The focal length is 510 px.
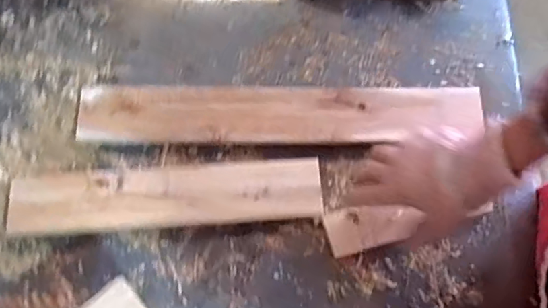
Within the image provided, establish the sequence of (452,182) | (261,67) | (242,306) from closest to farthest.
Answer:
(452,182) → (242,306) → (261,67)

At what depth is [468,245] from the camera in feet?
1.95

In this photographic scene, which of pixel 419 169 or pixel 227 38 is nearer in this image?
pixel 419 169

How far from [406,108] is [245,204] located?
0.750ft

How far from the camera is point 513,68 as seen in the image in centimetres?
64.8

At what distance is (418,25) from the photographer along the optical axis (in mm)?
678

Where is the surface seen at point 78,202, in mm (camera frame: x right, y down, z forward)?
(-226, 56, 588)

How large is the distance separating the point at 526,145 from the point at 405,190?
0.12 meters

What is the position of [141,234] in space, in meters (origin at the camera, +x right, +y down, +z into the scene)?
(-0.155, 0.094, 0.593)

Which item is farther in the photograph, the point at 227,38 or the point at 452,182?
the point at 227,38

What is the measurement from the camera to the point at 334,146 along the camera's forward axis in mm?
626

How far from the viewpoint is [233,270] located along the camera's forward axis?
584 mm

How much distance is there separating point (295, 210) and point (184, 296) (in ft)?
0.52

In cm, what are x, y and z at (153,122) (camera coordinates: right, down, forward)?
(-14.7, -3.9, 62.0)

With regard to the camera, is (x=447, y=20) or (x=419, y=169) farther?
(x=447, y=20)

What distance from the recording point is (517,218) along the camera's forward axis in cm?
59.9

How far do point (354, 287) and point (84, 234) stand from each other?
0.32 metres

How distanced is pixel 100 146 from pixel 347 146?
305 mm

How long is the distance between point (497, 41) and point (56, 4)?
0.59 metres

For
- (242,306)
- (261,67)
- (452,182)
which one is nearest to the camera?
(452,182)

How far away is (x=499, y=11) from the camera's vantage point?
66.6cm

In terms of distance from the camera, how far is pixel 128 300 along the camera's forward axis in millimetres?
463

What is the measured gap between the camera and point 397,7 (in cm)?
68.4
